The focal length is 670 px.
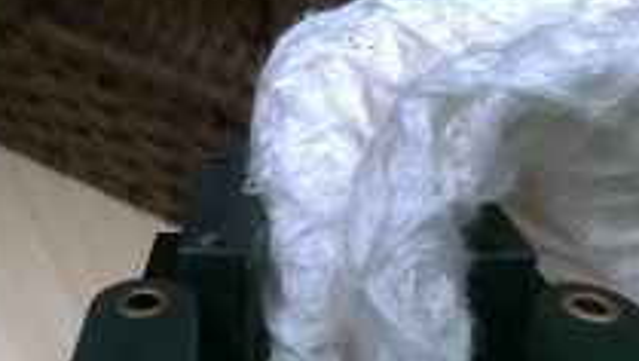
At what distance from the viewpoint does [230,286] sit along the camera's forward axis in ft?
0.245

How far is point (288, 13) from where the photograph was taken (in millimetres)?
138

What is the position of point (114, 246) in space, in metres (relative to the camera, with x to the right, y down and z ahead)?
(-0.071, 0.023, 0.227)

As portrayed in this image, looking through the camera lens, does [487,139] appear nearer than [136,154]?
Yes

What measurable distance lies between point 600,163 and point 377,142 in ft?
0.098

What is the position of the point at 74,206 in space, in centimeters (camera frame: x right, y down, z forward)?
(-9.0, 0.9, 23.7)

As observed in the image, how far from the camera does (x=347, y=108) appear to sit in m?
0.085

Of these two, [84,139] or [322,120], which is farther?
[84,139]

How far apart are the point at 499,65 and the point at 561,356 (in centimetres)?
3.1

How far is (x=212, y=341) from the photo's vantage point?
77 mm

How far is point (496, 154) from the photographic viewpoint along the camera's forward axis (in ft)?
0.267

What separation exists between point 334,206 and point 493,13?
0.031 metres

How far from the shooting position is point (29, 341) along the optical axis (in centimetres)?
20.4

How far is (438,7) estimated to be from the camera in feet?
0.282

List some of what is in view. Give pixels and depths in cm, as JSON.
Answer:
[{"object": "white cloth", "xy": [472, 130], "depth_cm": 7.7}]

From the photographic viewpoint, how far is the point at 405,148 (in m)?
0.079

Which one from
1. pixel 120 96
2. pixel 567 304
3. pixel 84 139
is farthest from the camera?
pixel 84 139

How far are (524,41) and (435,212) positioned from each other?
0.87 inches
